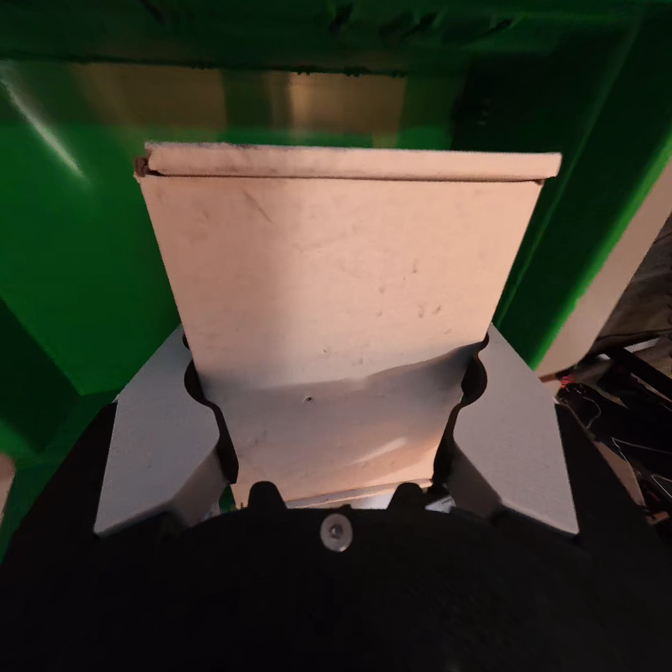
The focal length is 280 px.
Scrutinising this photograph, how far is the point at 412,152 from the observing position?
0.225 ft

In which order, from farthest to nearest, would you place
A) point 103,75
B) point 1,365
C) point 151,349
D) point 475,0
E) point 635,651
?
point 151,349 → point 1,365 → point 103,75 → point 475,0 → point 635,651

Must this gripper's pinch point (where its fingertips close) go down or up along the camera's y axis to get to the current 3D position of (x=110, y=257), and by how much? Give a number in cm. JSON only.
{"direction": "up", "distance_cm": 3.1}

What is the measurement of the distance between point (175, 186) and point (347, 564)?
0.08m

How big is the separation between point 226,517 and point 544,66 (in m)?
0.18

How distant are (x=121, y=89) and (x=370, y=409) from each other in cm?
17.3

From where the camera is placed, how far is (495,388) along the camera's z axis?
0.09 metres

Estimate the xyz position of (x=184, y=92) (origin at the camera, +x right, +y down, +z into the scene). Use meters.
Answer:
(-0.068, -0.109, 0.126)

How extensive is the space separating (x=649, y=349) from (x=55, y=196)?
2.76 metres

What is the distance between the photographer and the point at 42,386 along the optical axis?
18.0cm

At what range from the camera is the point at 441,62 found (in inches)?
4.66

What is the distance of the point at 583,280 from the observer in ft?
0.38

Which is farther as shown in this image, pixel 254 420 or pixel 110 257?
pixel 110 257

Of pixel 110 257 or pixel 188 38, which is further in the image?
pixel 110 257

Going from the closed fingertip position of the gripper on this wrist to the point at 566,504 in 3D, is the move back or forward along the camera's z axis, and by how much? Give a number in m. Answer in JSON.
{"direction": "back", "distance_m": 0.095}

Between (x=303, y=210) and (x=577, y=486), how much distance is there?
89mm

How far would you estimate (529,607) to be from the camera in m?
0.04

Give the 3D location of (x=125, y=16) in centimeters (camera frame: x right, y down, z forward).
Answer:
(-5.7, -8.6, 7.6)

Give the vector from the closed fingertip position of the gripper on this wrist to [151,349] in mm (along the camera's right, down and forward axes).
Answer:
(-133, 24, 50)

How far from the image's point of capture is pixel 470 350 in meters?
0.11

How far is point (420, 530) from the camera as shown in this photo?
0.05 meters

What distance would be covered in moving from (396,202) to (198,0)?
0.07 metres

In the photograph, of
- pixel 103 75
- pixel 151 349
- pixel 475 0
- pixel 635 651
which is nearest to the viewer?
pixel 635 651

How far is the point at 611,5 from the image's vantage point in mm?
72

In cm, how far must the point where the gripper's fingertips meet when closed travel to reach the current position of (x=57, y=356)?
19.2

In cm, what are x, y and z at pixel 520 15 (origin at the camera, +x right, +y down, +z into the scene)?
(5.0, -8.6, 7.6)
